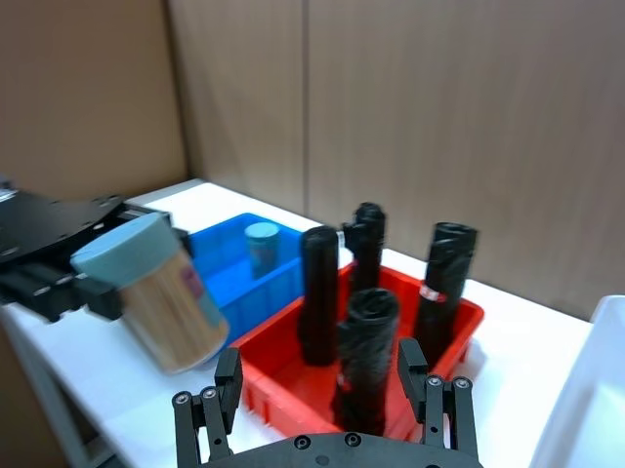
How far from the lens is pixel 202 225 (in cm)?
76.9

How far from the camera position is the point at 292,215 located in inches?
31.93

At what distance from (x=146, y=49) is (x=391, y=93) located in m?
0.564

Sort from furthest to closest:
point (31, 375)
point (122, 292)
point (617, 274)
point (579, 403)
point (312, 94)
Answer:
point (31, 375)
point (312, 94)
point (617, 274)
point (579, 403)
point (122, 292)

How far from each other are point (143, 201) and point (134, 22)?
0.374 metres

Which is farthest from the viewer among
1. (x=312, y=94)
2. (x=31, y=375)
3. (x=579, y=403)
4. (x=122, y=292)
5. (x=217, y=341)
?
(x=31, y=375)

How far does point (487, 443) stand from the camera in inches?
14.41

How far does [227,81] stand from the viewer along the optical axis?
79.6 cm

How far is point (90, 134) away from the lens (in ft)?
2.579

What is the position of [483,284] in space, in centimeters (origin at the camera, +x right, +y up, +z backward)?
(27.1, -7.8, -59.9)

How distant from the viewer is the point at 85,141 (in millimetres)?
784

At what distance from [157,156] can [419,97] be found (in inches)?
25.18

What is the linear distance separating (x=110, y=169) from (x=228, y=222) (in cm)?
40.0

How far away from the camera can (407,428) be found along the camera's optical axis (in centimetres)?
30.4

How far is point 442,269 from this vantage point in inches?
15.60

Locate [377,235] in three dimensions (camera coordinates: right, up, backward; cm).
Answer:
(7.7, -0.1, -44.7)

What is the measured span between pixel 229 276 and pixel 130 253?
0.432m

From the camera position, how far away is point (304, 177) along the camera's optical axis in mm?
761

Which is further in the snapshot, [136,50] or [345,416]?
[136,50]

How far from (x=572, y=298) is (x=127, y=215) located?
0.560m

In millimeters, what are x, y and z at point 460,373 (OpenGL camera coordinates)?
(172, -160, -438)
